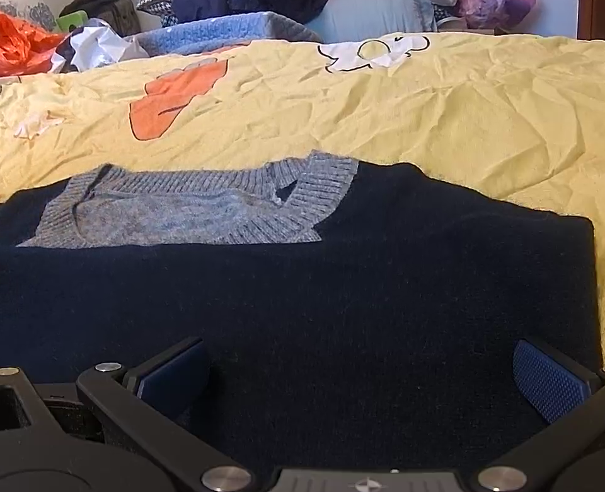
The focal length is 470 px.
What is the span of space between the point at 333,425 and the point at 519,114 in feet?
0.778

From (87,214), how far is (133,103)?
0.167 meters

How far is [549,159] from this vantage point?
0.747 ft

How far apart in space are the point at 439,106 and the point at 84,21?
2.186 meters

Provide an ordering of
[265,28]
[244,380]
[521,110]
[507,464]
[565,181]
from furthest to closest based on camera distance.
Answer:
[265,28] → [521,110] → [565,181] → [244,380] → [507,464]

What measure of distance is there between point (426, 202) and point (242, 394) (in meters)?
0.126

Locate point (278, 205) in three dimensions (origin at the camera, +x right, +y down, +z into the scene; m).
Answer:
(-0.012, -0.020, 0.239)

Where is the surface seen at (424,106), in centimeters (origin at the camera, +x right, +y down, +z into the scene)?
(7.9, -9.2, 29.4)

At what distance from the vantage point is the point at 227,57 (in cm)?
50.1

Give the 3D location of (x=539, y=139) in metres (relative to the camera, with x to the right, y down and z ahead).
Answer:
(0.138, -0.062, 0.245)

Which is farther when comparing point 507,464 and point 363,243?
point 363,243

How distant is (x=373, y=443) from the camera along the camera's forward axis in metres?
0.119

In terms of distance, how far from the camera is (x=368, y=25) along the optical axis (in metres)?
1.453

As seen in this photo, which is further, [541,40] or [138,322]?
[541,40]

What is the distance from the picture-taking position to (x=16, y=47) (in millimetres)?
726

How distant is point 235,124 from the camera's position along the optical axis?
13.16 inches

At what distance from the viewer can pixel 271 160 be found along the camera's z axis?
0.940 feet

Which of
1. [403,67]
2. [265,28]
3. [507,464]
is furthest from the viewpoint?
[265,28]

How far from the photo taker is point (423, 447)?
113mm

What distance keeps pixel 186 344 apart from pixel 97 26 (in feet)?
2.446

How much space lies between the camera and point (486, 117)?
275 millimetres

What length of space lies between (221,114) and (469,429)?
0.303m

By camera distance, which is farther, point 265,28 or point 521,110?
point 265,28
